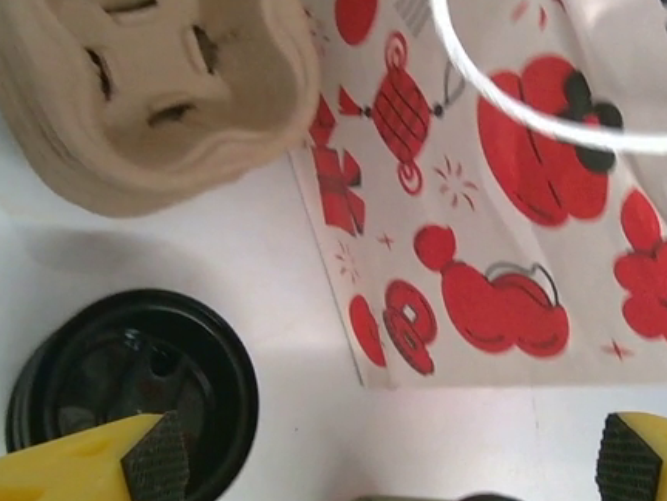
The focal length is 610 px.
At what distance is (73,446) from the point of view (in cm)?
8.4

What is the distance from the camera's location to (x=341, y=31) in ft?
0.884

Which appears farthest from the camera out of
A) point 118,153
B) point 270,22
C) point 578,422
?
point 578,422

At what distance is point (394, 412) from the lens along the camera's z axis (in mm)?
356

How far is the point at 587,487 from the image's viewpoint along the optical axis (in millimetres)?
418

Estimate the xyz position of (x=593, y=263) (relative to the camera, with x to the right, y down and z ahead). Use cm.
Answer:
(8.5, 0.4, 19.3)

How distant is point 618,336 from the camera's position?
0.650 ft

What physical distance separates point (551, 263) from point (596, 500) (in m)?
0.292

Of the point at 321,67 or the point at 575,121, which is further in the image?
the point at 321,67

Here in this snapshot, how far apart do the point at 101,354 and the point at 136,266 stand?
6.6 cm

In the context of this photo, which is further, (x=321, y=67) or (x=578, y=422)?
(x=578, y=422)

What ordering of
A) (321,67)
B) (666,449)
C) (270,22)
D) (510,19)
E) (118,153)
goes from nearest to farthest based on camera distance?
(666,449), (510,19), (118,153), (270,22), (321,67)

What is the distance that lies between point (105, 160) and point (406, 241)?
0.127 metres

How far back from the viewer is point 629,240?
17.8 cm

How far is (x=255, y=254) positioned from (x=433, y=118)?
0.467ft

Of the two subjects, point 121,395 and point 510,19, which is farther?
point 121,395

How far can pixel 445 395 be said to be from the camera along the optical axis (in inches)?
14.80

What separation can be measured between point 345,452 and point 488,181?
18.8 centimetres

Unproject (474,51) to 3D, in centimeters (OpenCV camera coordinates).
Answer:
(4.8, -6.7, 19.8)

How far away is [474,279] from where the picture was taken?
0.243m

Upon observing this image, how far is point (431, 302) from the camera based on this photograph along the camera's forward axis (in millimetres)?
270

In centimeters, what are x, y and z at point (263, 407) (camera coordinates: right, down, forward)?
(-3.5, 8.0, 31.9)

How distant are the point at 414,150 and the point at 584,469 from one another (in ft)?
0.979
